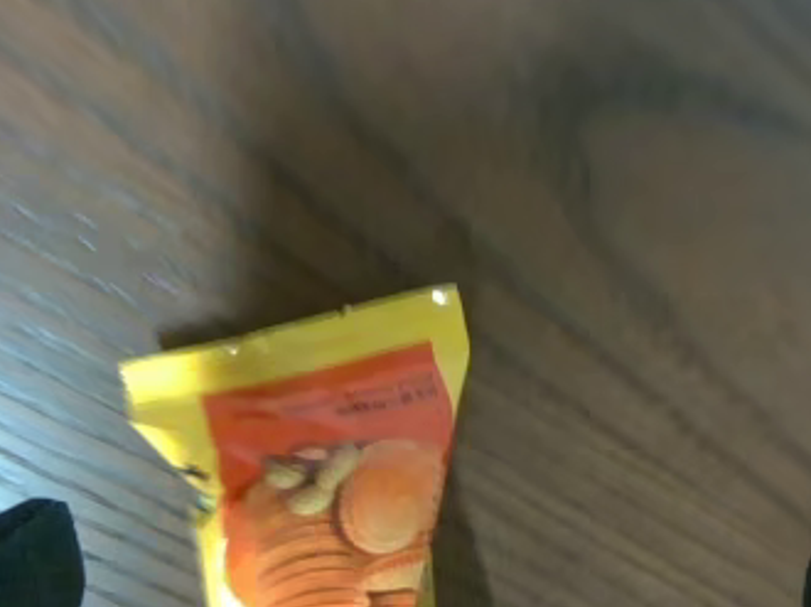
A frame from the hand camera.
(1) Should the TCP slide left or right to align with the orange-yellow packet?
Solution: left
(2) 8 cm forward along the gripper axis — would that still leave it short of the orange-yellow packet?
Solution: nope
